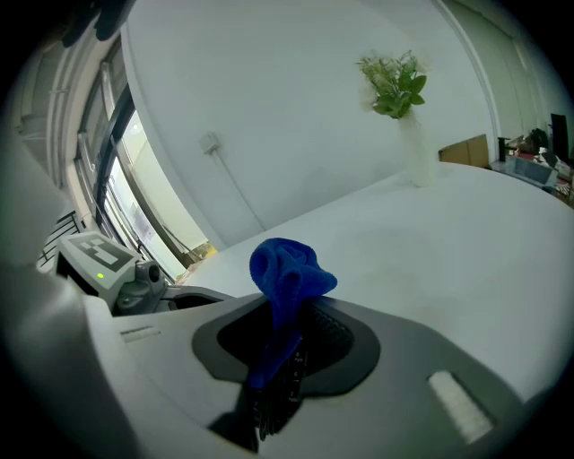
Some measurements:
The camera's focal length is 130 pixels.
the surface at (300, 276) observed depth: 0.090 metres
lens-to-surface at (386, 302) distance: 0.121 metres
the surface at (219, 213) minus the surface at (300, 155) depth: 0.158 metres
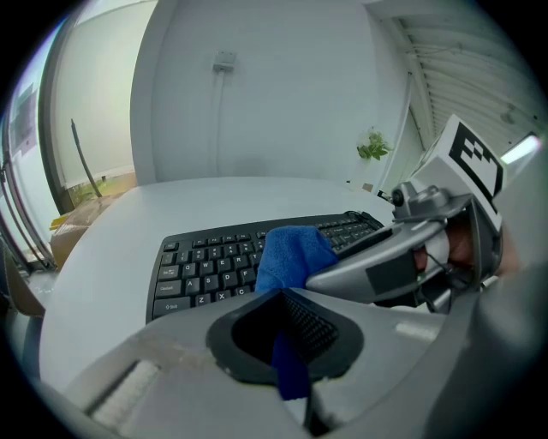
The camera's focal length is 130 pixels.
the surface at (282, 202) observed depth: 0.334 metres
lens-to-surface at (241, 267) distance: 0.129 metres
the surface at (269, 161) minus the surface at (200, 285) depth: 0.540 metres
